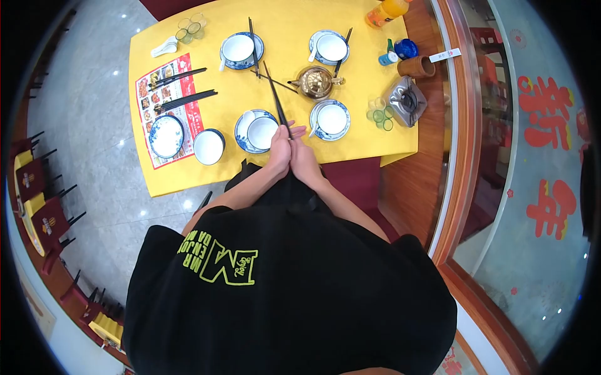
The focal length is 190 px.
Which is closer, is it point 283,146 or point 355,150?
point 283,146

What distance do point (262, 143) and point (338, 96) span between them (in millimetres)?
344

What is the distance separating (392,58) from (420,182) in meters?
0.609

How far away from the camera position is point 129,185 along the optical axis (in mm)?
1322

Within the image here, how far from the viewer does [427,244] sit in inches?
32.63

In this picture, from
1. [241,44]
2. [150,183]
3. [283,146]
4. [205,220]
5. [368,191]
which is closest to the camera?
[205,220]

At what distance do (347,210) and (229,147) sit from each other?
490 millimetres

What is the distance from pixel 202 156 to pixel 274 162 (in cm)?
31.7

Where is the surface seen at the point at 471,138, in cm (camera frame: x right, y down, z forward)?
(66.2, -21.1, 50.8)

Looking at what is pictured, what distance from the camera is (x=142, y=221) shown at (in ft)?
4.620

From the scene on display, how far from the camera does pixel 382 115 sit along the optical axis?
0.685m

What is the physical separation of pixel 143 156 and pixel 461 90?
130.7 centimetres

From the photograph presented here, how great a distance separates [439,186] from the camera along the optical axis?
0.716 m

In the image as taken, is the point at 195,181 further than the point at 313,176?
Yes

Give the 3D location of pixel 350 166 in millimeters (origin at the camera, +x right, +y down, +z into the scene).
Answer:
(313, -169, 1201)

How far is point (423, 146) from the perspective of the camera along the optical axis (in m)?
0.797

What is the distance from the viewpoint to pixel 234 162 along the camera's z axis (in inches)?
27.67

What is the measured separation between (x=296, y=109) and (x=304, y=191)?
0.361 meters

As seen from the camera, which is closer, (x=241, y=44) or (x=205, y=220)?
(x=205, y=220)

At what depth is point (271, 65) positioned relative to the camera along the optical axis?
1.995ft

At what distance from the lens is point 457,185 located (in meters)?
0.601

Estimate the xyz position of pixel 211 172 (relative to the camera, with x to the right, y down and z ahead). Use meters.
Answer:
(-0.354, -0.078, 0.692)

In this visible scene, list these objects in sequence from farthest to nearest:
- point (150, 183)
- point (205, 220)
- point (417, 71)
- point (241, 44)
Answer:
point (150, 183), point (417, 71), point (241, 44), point (205, 220)
